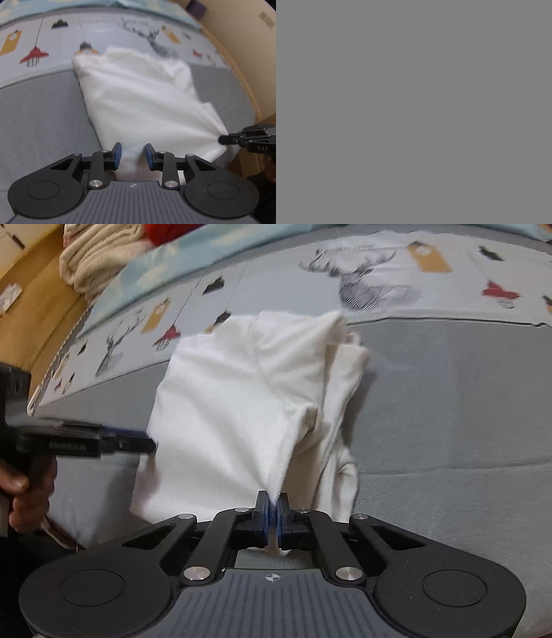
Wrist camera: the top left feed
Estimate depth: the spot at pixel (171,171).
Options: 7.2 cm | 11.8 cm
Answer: 7.2 cm
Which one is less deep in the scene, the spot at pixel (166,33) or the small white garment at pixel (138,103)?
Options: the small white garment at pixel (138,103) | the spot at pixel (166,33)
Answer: the small white garment at pixel (138,103)
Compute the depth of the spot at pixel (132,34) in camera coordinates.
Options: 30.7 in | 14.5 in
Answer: 14.5 in
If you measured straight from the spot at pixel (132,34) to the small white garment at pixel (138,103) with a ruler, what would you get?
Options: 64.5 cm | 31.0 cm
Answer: 31.0 cm
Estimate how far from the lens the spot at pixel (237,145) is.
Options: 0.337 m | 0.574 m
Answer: 0.337 m
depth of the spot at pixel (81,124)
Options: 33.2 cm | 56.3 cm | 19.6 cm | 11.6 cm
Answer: 19.6 cm
